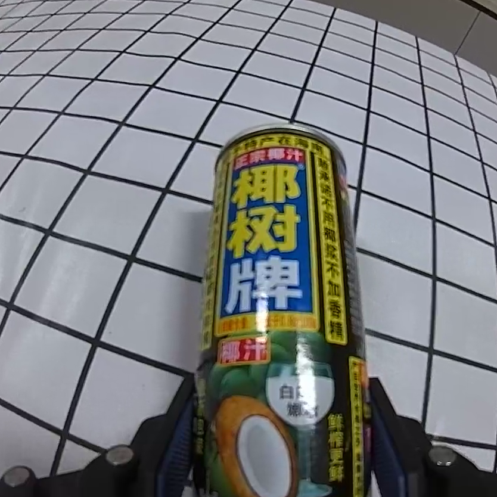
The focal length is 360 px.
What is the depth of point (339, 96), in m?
0.217
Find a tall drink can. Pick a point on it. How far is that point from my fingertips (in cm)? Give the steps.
Where the fingertips would meet: pixel (276, 387), depth ≈ 13.1 cm
Tall drink can: pixel (283, 339), depth ≈ 9.2 cm
Forward = object depth - fingertip depth = 9.2 - 13.1 = -3.9 cm
Right of the fingertips ≈ 0.2 cm
Down from the fingertips ≈ -2.3 cm
Straight-line distance = √(forward² + right² + down²) = √((-3.9)² + 0.2² + (-2.3)²) = 4.5 cm
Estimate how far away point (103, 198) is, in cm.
15.2
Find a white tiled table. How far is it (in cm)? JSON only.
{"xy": [21, 274], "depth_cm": 13.0}
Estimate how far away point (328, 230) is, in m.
0.108
